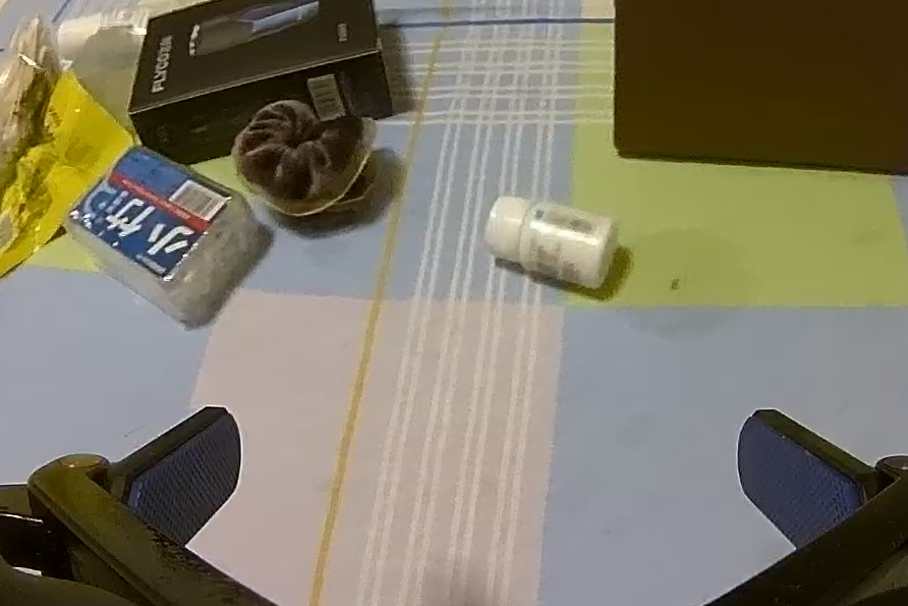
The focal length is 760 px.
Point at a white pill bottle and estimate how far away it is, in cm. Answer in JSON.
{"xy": [551, 238], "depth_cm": 29.4}
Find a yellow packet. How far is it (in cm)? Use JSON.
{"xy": [51, 166], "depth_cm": 33.8}
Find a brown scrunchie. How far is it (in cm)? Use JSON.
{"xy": [303, 153], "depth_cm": 31.2}
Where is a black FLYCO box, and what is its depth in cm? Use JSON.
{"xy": [265, 59], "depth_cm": 33.8}
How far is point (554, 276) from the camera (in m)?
0.302
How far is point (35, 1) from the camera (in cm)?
47.2
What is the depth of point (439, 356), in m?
0.292
